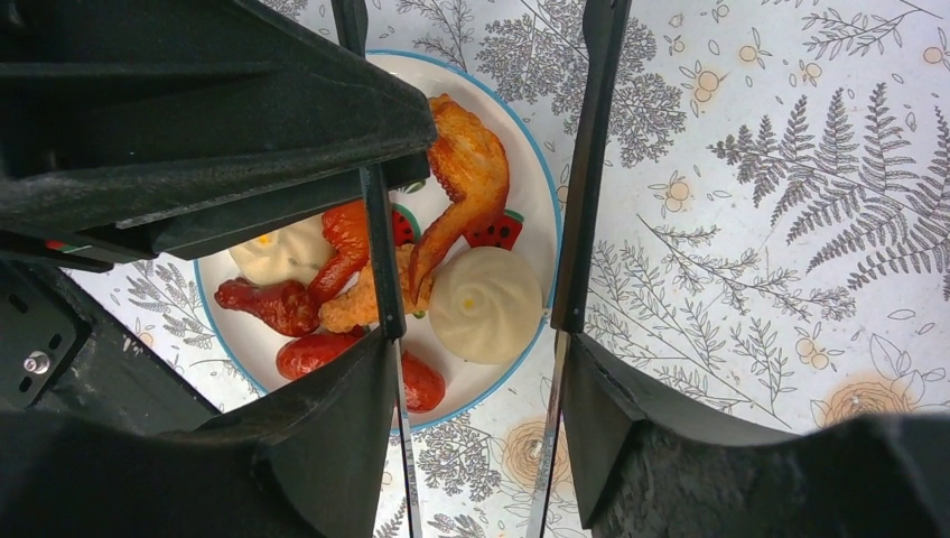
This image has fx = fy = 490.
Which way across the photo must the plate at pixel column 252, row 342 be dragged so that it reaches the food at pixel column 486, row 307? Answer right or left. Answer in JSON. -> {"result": "right"}
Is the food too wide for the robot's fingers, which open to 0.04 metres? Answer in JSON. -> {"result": true}
